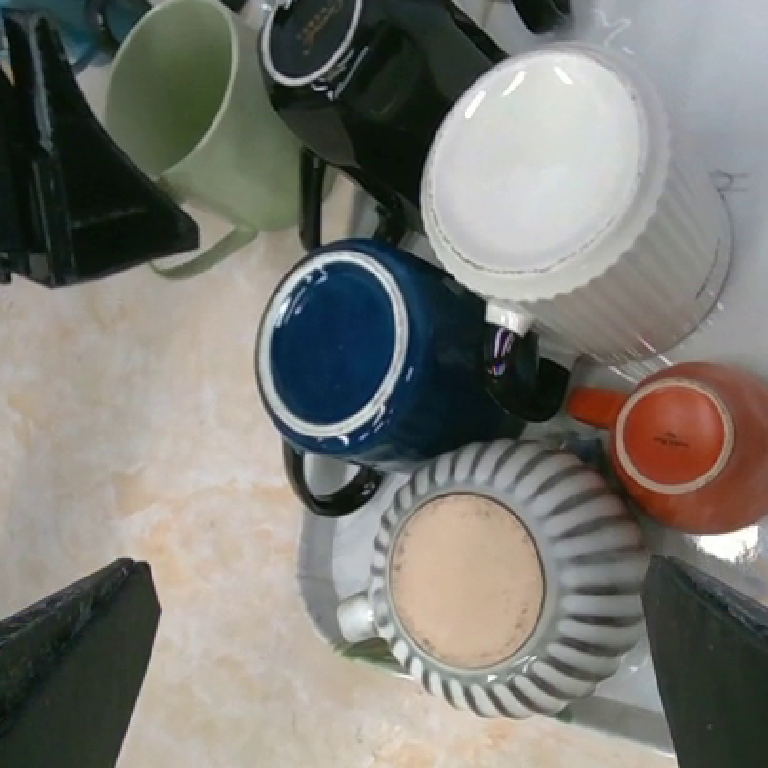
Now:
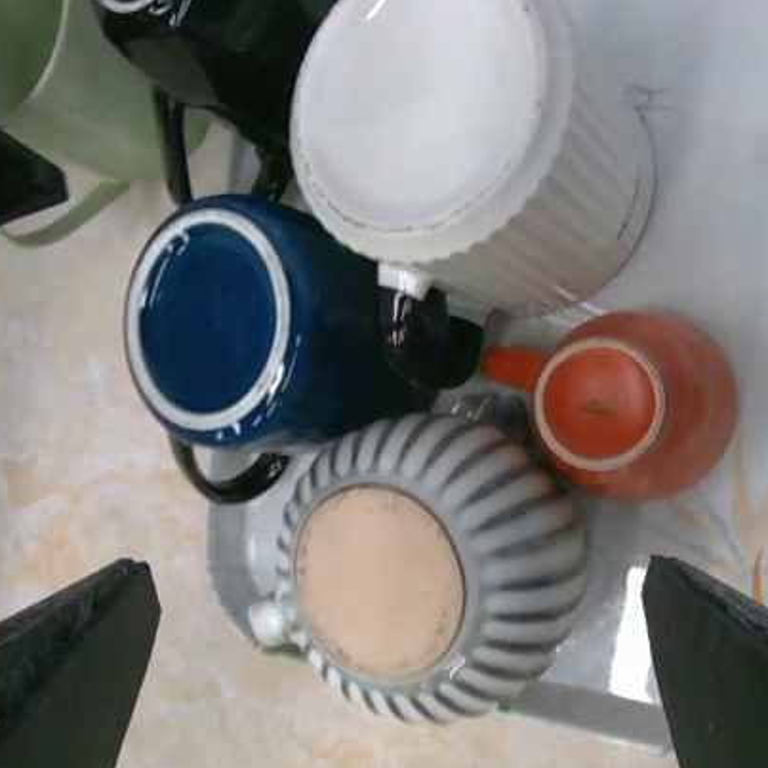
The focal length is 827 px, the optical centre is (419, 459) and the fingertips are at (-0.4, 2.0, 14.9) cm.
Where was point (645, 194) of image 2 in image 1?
[722, 262]
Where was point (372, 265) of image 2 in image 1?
[482, 304]
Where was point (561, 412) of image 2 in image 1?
[638, 441]
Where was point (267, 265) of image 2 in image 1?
[391, 299]
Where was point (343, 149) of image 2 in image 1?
[468, 203]
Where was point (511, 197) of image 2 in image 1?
[610, 250]
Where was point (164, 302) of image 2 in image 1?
[295, 325]
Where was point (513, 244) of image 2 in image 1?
[607, 293]
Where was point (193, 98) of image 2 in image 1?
[335, 158]
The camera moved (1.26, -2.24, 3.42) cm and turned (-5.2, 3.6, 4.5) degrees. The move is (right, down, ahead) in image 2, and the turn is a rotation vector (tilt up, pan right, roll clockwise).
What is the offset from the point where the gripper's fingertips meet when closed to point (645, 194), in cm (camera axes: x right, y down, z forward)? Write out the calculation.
Match in image 1: (722, 262)
Lens distortion: small
Corrected for the turn = (722, 262) rotated by (5.2, -3.6, -4.5) degrees = (652, 164)
Shift in y = 164 - 194 = -30 px
Pixels from centre = 164 - 459 = -295 px
Depth = (focal length · move down - pixels from centre · move ahead) / shift = (827 · (-2.24) - (-295) · 3.42) / (-30) = (-1852.48 - (-1008.9)) / (-30) = -843.58 / (-30) = 28.1 cm
Right of the camera = (x - centre x) · depth / focal length = (645 - 419) · 28.1 / 827 = 7.7 cm
Down from the camera = (y - centre y) · depth / focal length = (194 - 459) · 28.1 / 827 = -9.0 cm
Offset = (right, down, depth) - fingertips = (7.7, -9.0, 28.1) - (-0.4, 2.0, 14.9) = (8.1, -11.0, 13.2) cm
Between the fingers? no
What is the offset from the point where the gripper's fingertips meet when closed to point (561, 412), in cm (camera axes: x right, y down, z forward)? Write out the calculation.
Match in image 1: (638, 441)
Lens distortion: small
Corrected for the turn = (638, 441) rotated by (5.2, -3.6, -4.5) degrees = (580, 351)
Shift in y = 351 - 412 = -61 px
Pixels from centre = 351 - 459 = -108 px
Depth = (focal length · move down - pixels from centre · move ahead) / shift = (827 · (-2.24) - (-108) · 3.42) / (-61) = (-1852.48 - (-369.36)) / (-61) = -1483.12 / (-61) = 24.3 cm
Right of the camera = (x - centre x) · depth / focal length = (561 - 419) · 24.3 / 827 = 4.2 cm
Down from the camera = (y - centre y) · depth / focal length = (412 - 459) · 24.3 / 827 = -1.4 cm
Offset = (right, down, depth) - fingertips = (4.2, -1.4, 24.3) - (-0.4, 2.0, 14.9) = (4.6, -3.4, 9.4) cm
Between the fingers? no
